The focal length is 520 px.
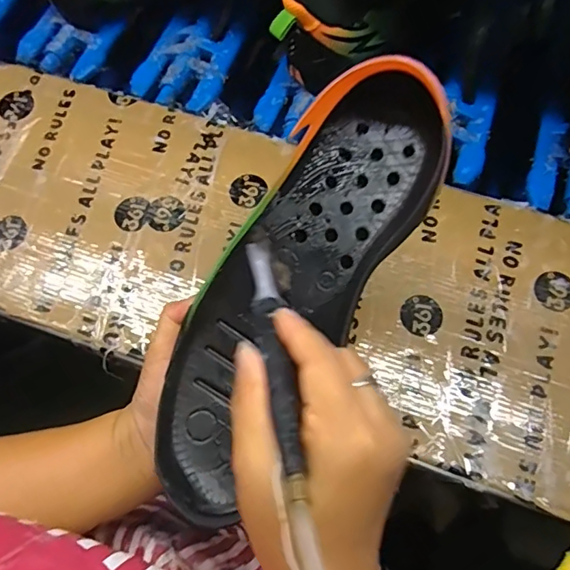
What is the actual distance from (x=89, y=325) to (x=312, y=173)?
229 millimetres

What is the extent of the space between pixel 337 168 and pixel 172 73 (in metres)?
0.336

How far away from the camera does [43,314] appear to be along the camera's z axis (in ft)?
1.400

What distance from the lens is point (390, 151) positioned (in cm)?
30.4

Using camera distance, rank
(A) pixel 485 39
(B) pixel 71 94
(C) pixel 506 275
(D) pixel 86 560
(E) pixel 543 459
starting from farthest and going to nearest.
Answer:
1. (A) pixel 485 39
2. (B) pixel 71 94
3. (C) pixel 506 275
4. (E) pixel 543 459
5. (D) pixel 86 560

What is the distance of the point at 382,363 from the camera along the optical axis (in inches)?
15.88

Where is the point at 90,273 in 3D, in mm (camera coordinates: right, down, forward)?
(-165, -10, 443)

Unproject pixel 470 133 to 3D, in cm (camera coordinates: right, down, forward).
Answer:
(18.7, -15.2, 52.5)

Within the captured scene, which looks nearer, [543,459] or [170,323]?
[170,323]

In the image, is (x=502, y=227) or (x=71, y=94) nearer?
(x=502, y=227)

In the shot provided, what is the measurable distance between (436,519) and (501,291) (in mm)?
799

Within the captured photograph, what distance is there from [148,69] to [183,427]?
0.432 metres

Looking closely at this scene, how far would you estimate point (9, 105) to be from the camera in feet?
1.668

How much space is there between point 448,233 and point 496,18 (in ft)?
1.230

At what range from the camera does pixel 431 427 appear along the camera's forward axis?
1.268 ft

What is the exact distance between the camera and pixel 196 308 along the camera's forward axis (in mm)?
316

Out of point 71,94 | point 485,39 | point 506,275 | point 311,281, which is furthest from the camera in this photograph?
point 485,39

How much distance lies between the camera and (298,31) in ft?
1.580

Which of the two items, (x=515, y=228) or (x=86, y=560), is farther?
(x=515, y=228)

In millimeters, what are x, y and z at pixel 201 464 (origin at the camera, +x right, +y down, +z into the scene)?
(-48, 103, 300)

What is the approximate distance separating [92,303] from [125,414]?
132 mm

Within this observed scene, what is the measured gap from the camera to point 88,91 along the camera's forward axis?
517 millimetres

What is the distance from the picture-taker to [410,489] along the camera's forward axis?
1091 mm
